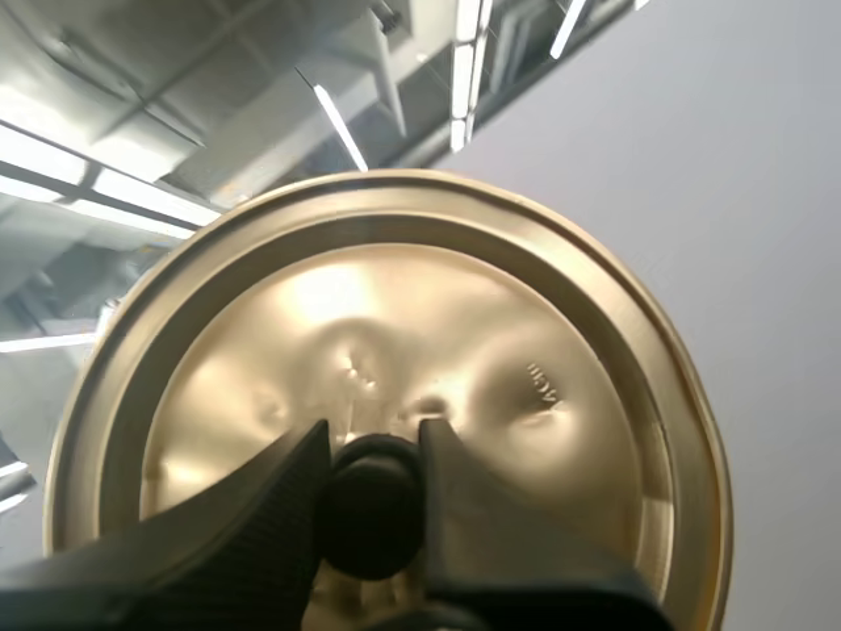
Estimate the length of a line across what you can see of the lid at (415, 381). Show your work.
True span ~ 16.0 cm
Opposite edges: (101, 342), (712, 419)
Span in pixels = sqrt((712 - 101)**2 + (419 - 342)**2) = 616 px
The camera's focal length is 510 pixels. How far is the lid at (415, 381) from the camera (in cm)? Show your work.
Depth = focal length * true span / span in pixels = 510 * 16.0 / 616 = 13.2 cm
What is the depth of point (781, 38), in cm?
32.5
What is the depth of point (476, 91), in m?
1.76
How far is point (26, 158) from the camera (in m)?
0.89
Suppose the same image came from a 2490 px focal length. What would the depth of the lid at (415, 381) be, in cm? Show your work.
Depth = focal length * true span / span in pixels = 2490 * 16.0 / 616 = 64.7 cm
